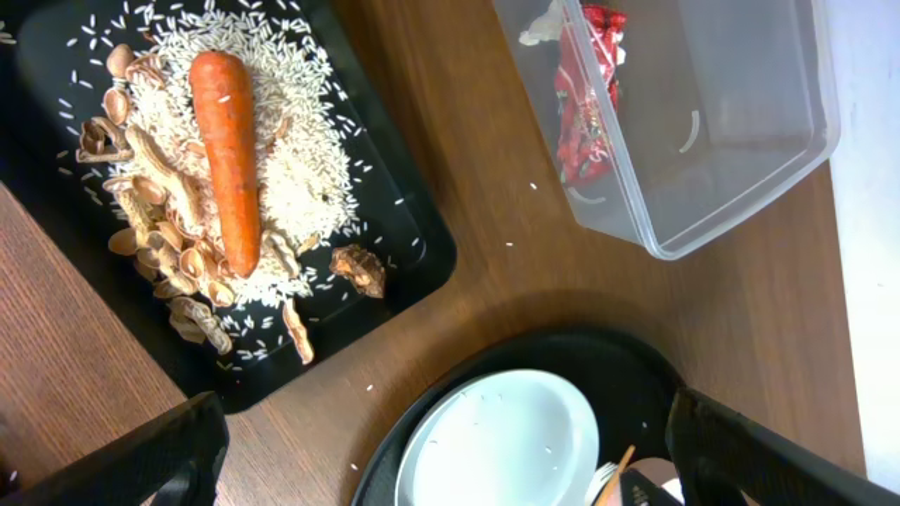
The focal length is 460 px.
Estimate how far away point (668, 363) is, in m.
0.429
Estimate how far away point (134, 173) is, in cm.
26.2
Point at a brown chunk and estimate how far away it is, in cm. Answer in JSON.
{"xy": [357, 266], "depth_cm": 30.7}
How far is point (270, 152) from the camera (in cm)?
28.3
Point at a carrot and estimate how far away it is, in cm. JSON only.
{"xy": [220, 76], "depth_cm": 24.9}
